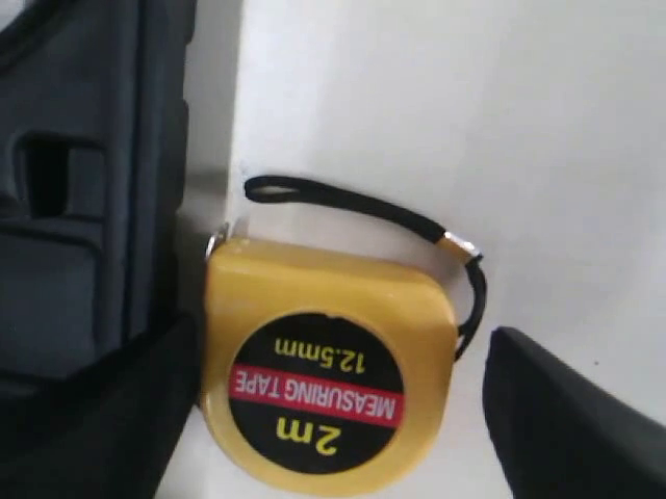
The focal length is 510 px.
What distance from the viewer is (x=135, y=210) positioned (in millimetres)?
104

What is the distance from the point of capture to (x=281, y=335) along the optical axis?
0.379 feet

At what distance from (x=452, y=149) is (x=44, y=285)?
10.9 cm

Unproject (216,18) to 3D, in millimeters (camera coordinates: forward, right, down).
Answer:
(121, -27, -50)

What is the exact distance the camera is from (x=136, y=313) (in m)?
0.11

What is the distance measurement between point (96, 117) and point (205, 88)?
0.03 meters

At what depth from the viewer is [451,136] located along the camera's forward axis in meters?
0.12

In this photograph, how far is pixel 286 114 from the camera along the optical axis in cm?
12.5

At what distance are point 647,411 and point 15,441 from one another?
0.469 feet

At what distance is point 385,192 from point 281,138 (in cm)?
2.9

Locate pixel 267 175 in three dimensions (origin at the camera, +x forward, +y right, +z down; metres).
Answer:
(0.128, -0.016, -0.014)

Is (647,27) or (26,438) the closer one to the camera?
(26,438)

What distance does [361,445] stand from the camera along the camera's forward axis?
0.393 ft

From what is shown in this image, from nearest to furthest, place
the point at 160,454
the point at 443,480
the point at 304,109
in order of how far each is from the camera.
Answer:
the point at 160,454 → the point at 304,109 → the point at 443,480

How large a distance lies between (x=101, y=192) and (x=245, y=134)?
0.116ft

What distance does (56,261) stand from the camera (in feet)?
0.43

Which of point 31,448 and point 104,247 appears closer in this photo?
point 31,448

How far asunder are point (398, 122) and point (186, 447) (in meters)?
0.11

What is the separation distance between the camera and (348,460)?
121 mm

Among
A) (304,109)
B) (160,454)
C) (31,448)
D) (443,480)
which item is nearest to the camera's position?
(31,448)

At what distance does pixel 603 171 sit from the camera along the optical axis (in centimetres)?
12.3

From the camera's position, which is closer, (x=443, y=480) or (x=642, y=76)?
(x=642, y=76)

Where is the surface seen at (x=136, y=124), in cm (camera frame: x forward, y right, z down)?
(10.1, -3.8, -2.1)
